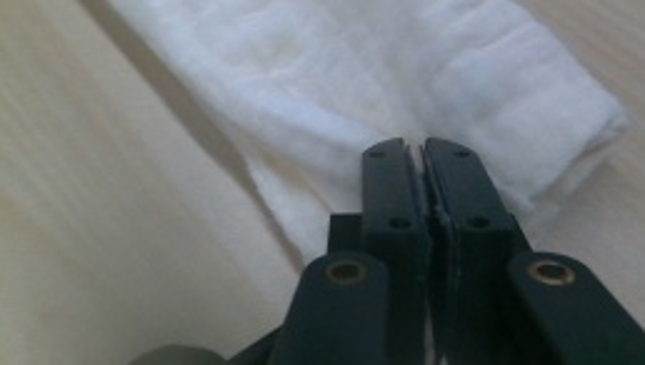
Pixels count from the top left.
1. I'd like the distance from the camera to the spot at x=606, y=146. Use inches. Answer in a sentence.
The depth is 4.1 inches.
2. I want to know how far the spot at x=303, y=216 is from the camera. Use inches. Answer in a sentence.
It's 4.0 inches away.
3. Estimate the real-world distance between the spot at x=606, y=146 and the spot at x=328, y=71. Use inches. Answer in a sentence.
That's roughly 2.4 inches.
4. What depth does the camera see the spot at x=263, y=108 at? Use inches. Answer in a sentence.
The spot at x=263, y=108 sits about 4.5 inches away.
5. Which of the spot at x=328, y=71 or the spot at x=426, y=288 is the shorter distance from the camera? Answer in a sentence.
The spot at x=426, y=288 is closest.
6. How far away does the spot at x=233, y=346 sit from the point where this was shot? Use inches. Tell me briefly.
Maybe 4.4 inches.
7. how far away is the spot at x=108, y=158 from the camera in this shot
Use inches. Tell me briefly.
Approximately 5.1 inches.
